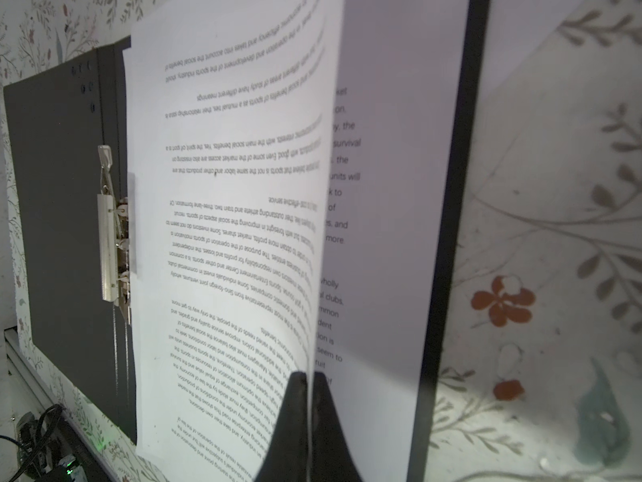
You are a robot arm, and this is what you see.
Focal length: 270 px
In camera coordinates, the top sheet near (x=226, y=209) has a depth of 147 mm.
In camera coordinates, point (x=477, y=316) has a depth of 99 mm.
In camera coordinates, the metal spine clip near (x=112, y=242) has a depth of 178 mm.
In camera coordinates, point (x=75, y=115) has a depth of 221 mm.
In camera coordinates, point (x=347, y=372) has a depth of 125 mm.
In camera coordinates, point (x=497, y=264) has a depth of 94 mm.
